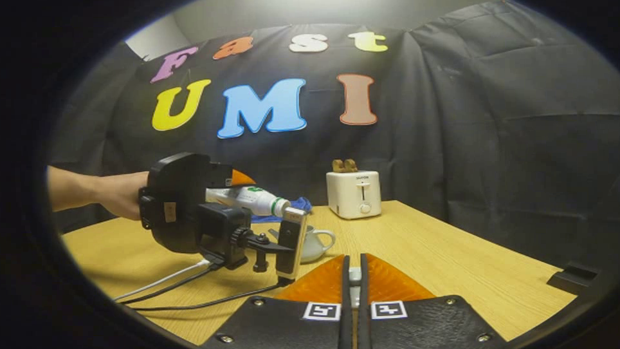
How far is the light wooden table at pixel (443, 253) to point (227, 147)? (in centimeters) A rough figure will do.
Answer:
Around 80 cm
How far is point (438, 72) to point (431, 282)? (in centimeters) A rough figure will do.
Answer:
Around 89 cm
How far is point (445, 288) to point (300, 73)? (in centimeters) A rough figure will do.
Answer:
Around 90 cm
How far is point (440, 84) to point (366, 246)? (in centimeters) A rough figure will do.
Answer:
Around 78 cm
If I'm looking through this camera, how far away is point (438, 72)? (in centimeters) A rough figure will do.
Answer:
Around 67 cm
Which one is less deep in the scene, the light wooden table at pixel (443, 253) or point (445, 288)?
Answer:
Point (445, 288)
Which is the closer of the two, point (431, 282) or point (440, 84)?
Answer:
Point (431, 282)
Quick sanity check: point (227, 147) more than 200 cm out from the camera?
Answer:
No
